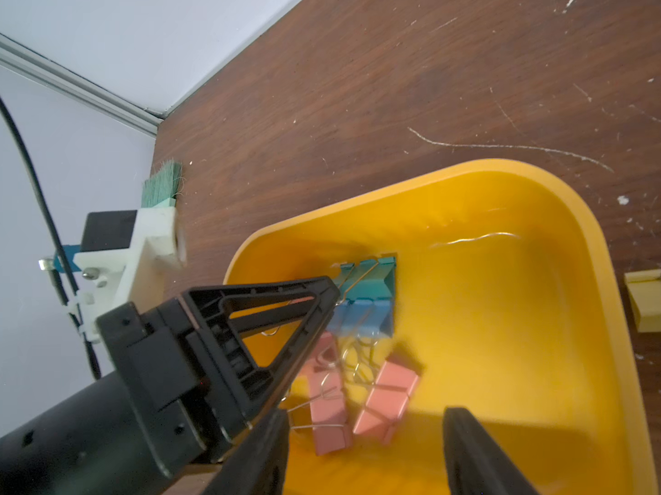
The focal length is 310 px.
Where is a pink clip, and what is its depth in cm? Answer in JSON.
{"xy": [394, 385], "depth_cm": 20.1}
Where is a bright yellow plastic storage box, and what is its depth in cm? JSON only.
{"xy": [513, 327], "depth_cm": 18.0}
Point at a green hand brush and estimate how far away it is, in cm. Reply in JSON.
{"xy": [160, 186], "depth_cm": 54.6}
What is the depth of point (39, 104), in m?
0.521
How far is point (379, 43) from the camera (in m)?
0.305
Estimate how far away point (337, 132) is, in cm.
31.1
